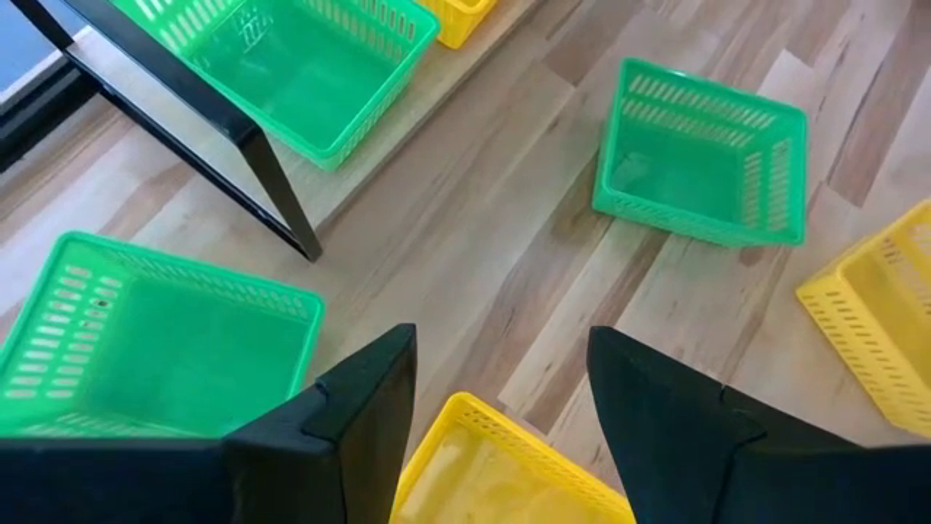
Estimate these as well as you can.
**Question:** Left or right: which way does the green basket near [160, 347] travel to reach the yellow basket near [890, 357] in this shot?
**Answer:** right

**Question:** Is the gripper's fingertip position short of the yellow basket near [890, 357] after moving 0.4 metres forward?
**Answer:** No

